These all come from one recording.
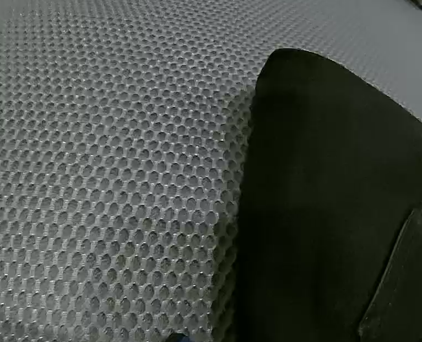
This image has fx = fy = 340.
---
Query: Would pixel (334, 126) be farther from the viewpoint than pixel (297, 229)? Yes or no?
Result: Yes.
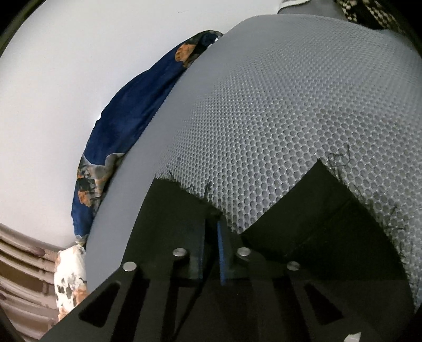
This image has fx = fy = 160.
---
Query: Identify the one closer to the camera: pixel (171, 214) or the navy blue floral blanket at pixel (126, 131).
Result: Pixel (171, 214).
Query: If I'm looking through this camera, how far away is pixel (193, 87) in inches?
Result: 9.7 in.
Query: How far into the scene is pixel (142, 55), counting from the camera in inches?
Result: 11.8 in.
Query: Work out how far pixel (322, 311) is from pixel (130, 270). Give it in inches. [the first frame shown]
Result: 3.1 in.
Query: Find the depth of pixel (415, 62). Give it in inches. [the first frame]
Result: 11.9 in.
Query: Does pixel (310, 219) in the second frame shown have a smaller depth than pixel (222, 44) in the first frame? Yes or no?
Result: Yes.
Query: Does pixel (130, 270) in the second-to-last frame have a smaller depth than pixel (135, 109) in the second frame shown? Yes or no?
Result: Yes.
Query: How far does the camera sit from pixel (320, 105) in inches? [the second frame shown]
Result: 3.7 in.
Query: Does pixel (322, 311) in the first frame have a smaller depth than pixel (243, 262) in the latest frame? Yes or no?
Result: No.
